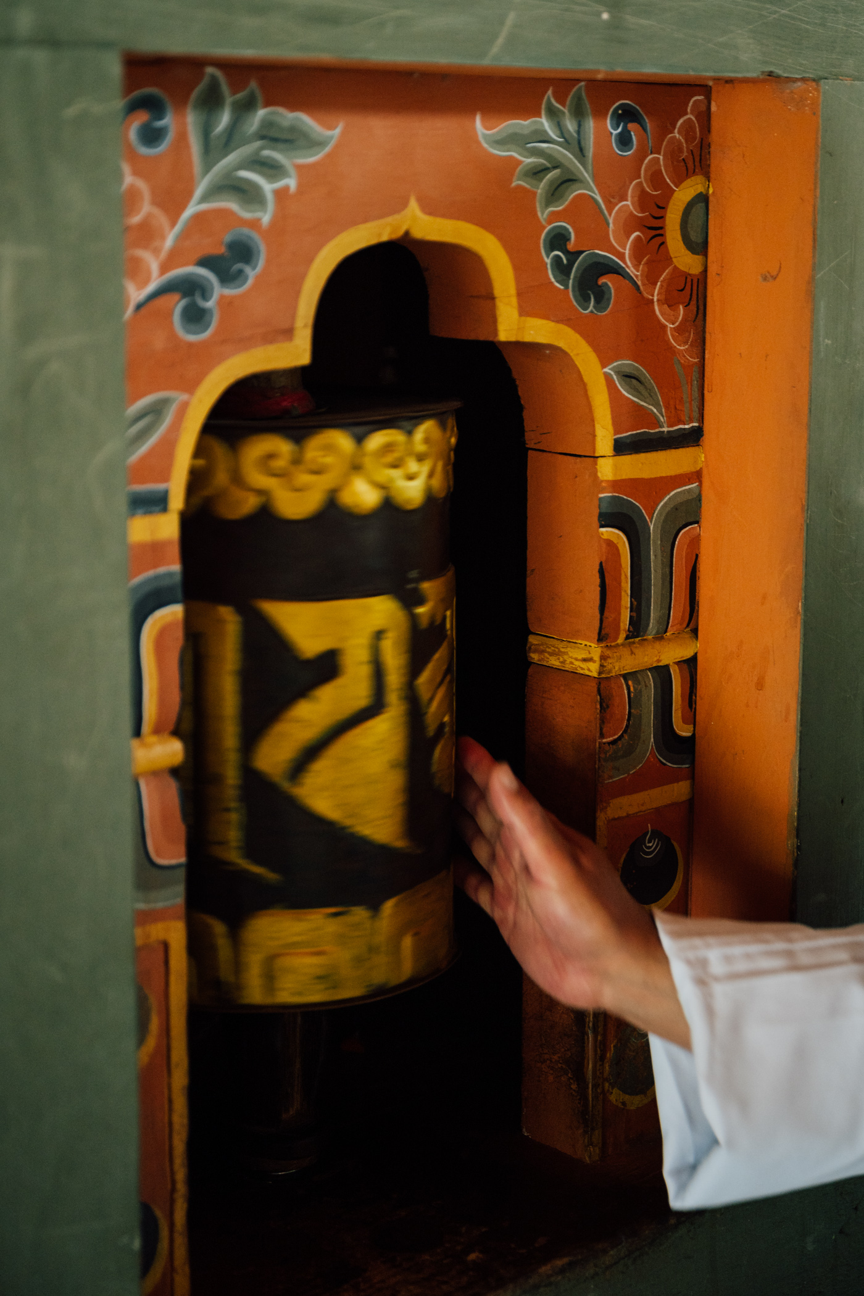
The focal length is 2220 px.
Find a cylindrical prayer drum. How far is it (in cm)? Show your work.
Location: (318, 703)
Edges: (312, 1003), (328, 412)
Span in pixels = √((328 − 312)² + (1003 − 412)²) = 591 px
True span ≈ 33.0 cm
Distance from the camera = focal length × true span ÷ span in pixels = 2220 × 33.0 ÷ 591 = 124.0 cm
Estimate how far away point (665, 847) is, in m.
1.419
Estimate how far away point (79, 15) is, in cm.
101.3
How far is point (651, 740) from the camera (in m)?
1.392
